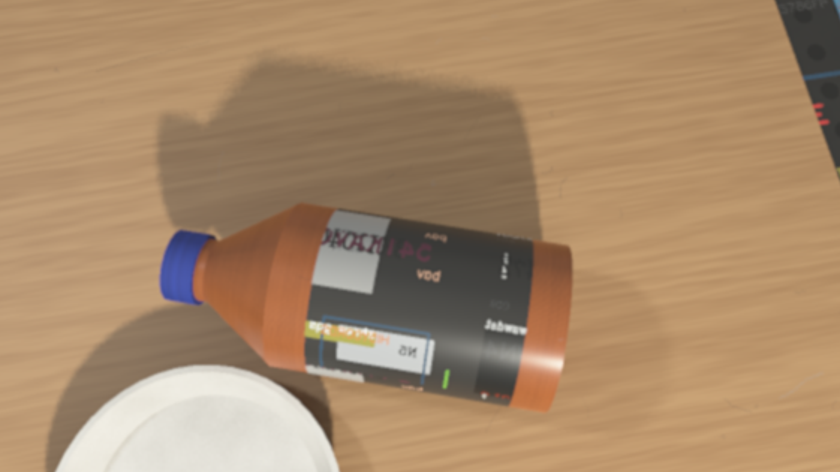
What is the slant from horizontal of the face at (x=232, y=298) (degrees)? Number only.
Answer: 46
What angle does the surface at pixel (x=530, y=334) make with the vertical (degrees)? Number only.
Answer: 74
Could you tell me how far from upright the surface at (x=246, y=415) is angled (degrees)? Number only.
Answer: 90
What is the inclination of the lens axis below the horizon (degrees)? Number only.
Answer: 75
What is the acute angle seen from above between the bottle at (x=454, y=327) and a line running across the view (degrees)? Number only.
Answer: 10
